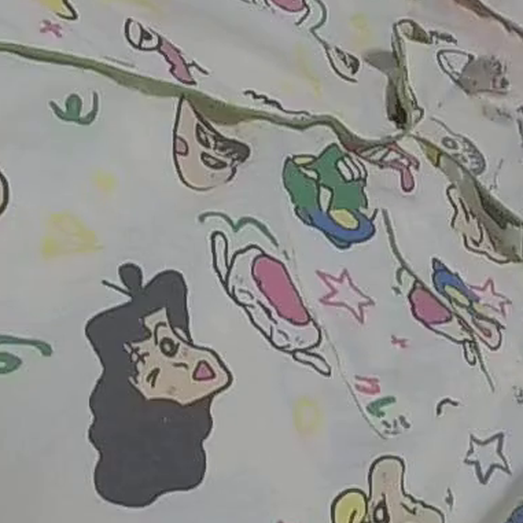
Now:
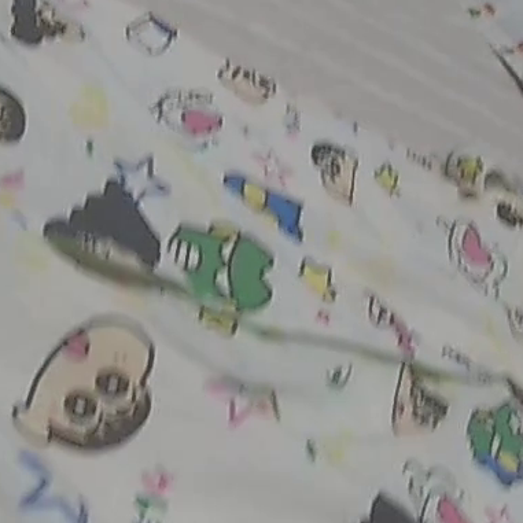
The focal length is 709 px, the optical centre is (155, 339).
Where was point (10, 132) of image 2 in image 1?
out of view
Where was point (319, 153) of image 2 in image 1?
out of view
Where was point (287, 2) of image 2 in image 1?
out of view
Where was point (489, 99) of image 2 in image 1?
out of view
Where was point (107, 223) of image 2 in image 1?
out of view
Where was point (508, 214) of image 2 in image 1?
out of view
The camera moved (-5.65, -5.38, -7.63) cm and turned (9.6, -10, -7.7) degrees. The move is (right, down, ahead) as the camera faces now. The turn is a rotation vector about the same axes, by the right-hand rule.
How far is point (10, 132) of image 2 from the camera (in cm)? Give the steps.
In image 1: out of view, so can't triangulate
Depth ≈ 28.0 cm
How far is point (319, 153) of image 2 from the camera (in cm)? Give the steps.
In image 1: out of view, so can't triangulate
Depth ≈ 40.9 cm
